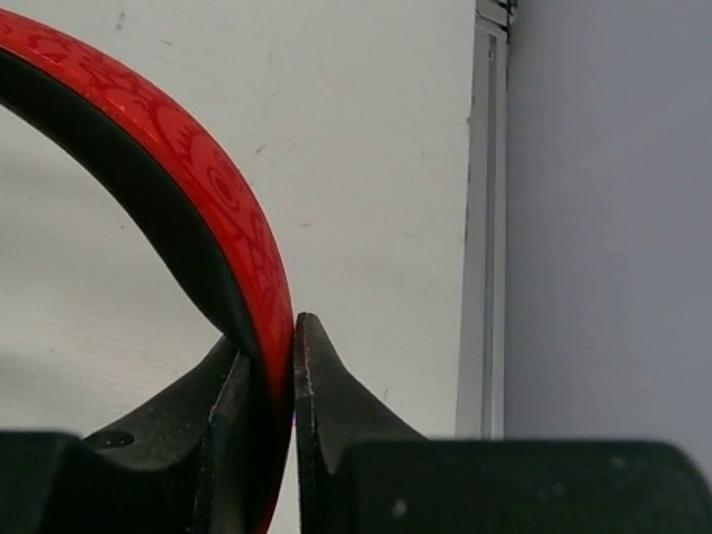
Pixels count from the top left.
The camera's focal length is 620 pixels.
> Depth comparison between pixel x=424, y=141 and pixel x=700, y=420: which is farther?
pixel x=424, y=141
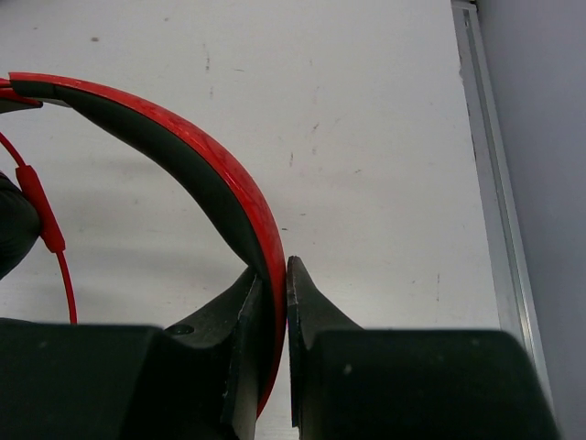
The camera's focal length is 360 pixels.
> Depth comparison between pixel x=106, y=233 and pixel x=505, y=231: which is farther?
pixel x=505, y=231
